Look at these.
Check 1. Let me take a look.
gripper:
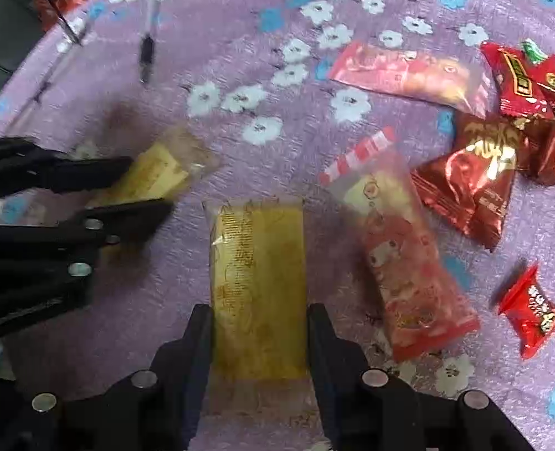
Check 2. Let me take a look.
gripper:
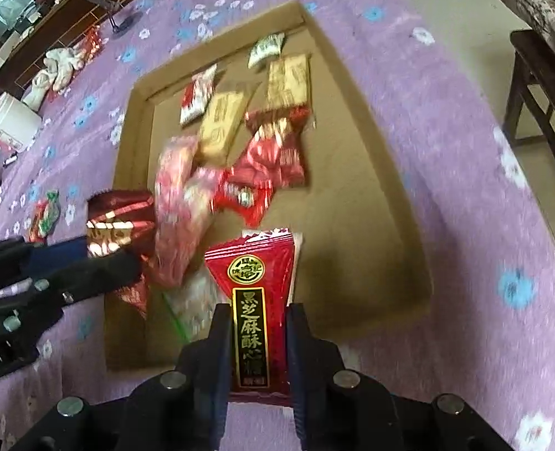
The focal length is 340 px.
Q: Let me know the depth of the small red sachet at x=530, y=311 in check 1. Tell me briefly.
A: Roughly 11.7 cm from the viewpoint.
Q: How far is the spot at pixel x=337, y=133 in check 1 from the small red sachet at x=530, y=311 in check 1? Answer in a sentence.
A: They're about 13.3 cm apart.
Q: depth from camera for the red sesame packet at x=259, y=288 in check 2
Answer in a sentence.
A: The camera is 11.9 cm from the red sesame packet at x=259, y=288 in check 2.
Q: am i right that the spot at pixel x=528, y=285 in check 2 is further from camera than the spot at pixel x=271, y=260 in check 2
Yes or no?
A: yes
